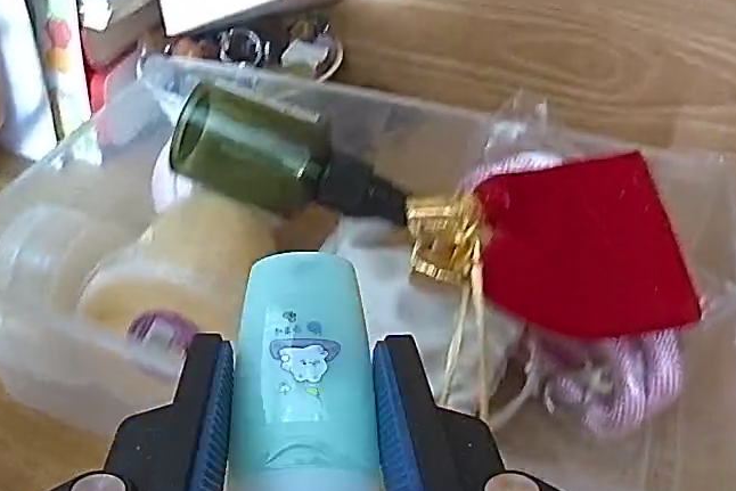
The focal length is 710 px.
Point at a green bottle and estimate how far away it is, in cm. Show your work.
Pixel: (271, 156)
Opposite edges: (278, 214), (308, 111)
Apparent span = sqrt((308 - 278)**2 + (214 - 111)**2) = 107 px
Real span ~ 4.0 cm
Distance = focal length * real span / apparent span = 710 * 4.0 / 107 = 26.5 cm
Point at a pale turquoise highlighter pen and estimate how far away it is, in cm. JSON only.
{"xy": [303, 403], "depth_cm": 10.6}
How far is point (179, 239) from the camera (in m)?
0.236
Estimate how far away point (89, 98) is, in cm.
36.2
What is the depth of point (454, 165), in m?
0.289
